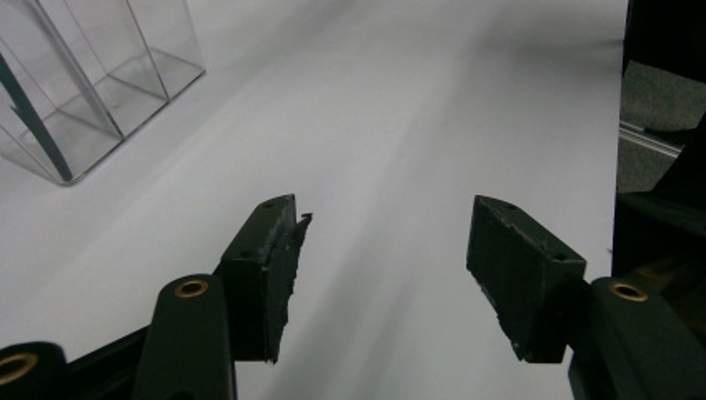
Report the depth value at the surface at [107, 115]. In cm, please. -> Somewhere near 20.9 centimetres.
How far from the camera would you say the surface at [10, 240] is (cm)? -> Its depth is about 18.8 centimetres.
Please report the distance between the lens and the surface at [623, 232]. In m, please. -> About 0.330 metres from the camera.
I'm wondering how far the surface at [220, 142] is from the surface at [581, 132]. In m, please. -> approx 0.263 metres
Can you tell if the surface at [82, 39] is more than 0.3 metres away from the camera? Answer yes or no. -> No
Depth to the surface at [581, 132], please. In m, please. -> Its depth is about 0.272 metres.
